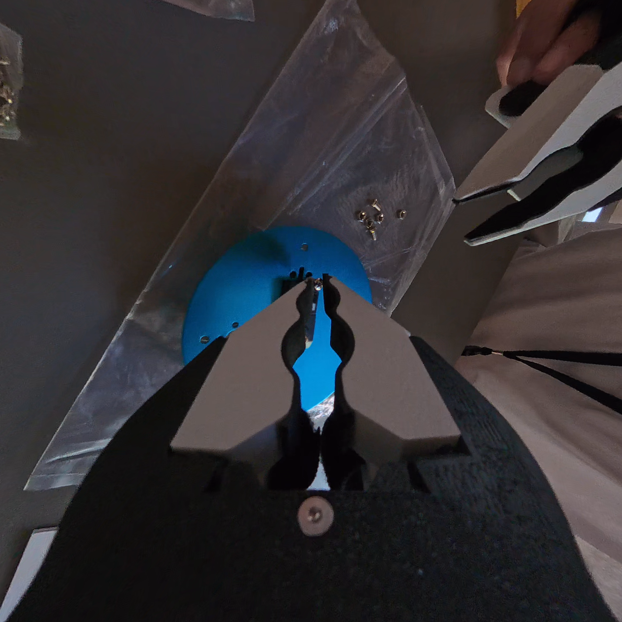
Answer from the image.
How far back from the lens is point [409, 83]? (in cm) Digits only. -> 19.8
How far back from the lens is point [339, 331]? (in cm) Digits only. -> 10.4
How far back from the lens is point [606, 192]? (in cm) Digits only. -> 15.0
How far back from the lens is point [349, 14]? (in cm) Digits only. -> 16.5
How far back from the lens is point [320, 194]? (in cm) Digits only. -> 19.2
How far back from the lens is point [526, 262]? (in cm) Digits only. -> 41.7
